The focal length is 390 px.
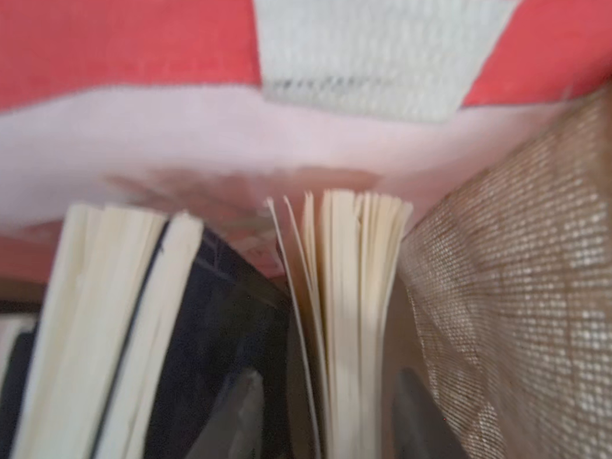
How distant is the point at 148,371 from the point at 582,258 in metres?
0.098

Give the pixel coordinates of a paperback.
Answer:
(352, 294)

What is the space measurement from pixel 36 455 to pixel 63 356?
1.6cm

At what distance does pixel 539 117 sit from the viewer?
8.6cm

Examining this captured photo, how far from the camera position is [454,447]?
72 mm

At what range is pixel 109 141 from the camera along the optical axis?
8.0cm

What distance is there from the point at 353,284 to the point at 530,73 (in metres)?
0.053

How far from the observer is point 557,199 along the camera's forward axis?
9.3cm

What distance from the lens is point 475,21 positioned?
60mm

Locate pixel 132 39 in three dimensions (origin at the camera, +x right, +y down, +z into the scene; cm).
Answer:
(-2.7, -2.8, 5.9)

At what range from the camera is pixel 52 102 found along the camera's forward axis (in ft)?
0.217

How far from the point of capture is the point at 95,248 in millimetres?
82

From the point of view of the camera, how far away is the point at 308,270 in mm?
95

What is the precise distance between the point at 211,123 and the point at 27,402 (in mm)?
62

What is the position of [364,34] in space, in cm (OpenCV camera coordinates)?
(1.0, -3.0, 6.3)

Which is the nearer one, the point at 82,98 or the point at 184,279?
the point at 82,98

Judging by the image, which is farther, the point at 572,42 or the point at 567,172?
the point at 567,172

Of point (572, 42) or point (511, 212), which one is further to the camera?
point (511, 212)
